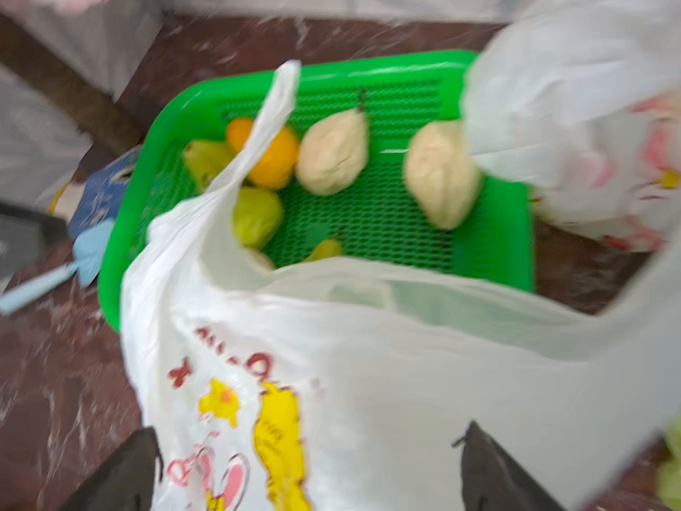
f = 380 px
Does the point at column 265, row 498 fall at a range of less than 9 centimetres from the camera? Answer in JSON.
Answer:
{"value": false}
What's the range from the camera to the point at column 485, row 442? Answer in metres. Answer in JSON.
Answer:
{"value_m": 0.091}
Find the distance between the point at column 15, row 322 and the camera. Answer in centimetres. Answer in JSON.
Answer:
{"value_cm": 50.2}
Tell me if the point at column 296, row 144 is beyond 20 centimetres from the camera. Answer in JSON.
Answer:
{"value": true}
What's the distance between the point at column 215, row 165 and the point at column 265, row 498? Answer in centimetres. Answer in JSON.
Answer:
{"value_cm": 31.4}
